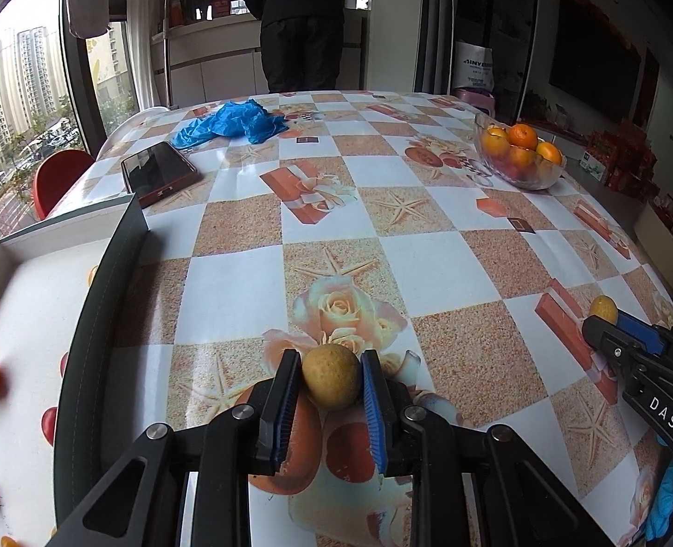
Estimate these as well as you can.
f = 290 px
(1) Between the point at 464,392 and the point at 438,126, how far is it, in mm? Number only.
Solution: 409
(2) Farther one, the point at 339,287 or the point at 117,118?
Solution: point at 117,118
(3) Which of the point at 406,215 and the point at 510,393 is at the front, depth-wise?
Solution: point at 510,393
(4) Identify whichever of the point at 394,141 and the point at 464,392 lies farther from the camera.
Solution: point at 394,141
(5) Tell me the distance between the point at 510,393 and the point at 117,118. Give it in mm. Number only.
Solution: 1823
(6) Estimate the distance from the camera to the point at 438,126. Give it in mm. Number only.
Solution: 390
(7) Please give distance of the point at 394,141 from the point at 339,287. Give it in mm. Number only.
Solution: 244
